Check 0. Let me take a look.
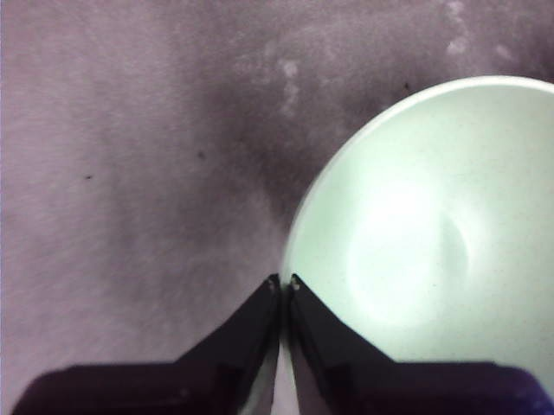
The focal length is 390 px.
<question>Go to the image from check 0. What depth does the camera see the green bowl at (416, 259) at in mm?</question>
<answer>172 mm</answer>
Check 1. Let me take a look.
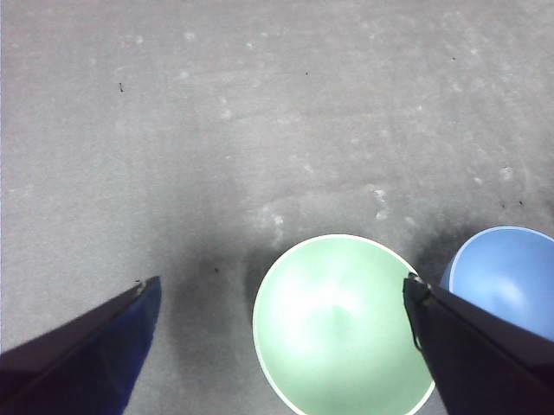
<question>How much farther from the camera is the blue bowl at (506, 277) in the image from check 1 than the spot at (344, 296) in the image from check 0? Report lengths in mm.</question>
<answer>245 mm</answer>
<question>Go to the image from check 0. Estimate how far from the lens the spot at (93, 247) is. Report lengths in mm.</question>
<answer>253 mm</answer>
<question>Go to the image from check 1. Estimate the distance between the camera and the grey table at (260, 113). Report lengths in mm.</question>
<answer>498 mm</answer>
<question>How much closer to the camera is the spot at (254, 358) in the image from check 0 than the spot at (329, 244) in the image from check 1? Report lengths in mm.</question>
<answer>262 mm</answer>
